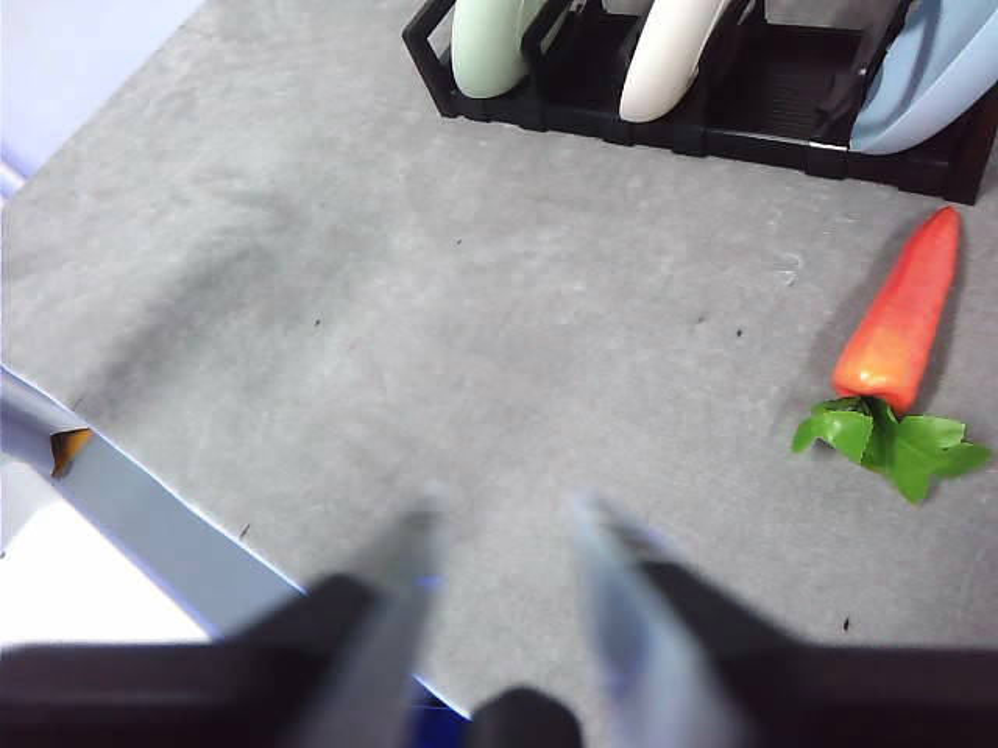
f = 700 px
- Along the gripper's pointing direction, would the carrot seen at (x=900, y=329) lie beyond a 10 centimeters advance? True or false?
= True.
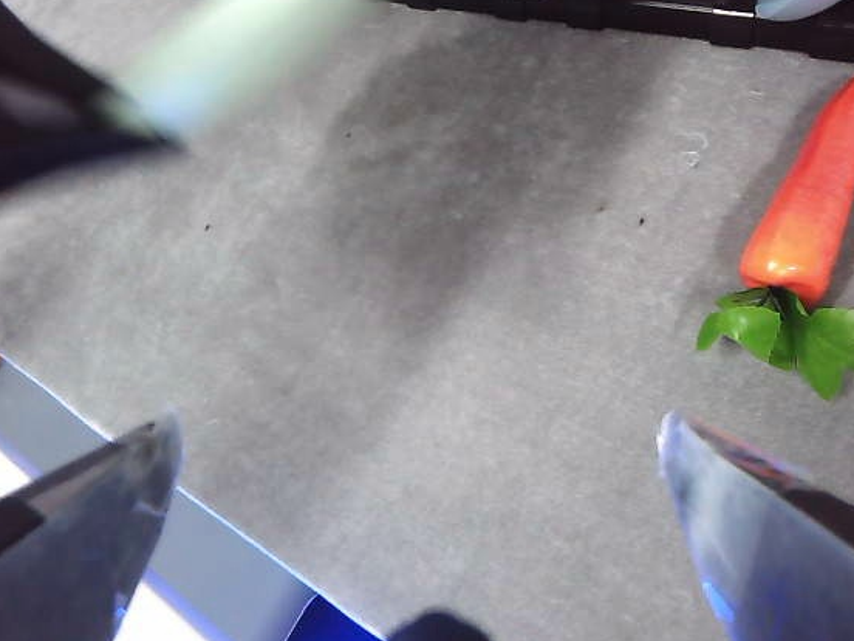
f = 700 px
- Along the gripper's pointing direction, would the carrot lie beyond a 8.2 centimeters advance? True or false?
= True.
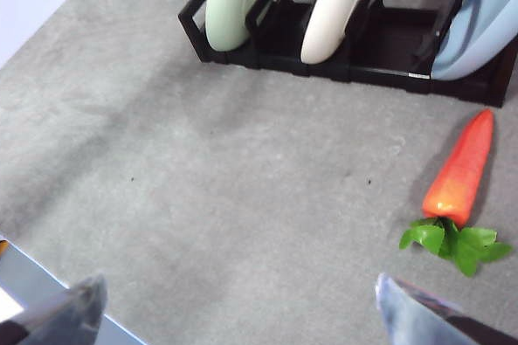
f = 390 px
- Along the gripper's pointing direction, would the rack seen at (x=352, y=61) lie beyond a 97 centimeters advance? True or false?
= False.
